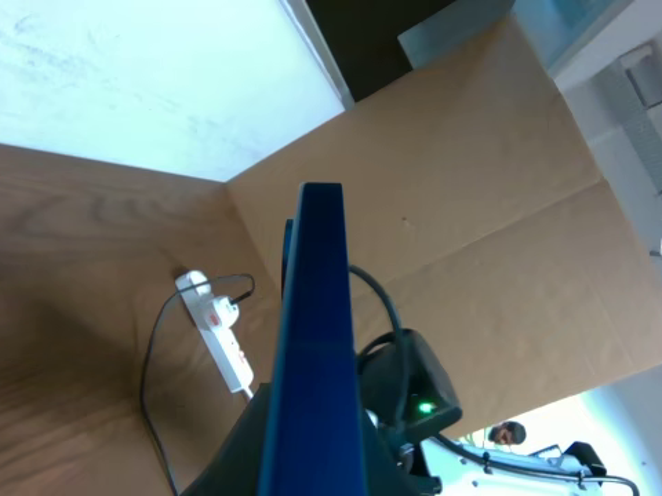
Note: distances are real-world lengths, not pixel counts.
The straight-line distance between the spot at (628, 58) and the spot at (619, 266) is 103.7 inches.
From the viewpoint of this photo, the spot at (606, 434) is 134.9 inches away.
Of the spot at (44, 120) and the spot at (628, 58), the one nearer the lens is the spot at (44, 120).
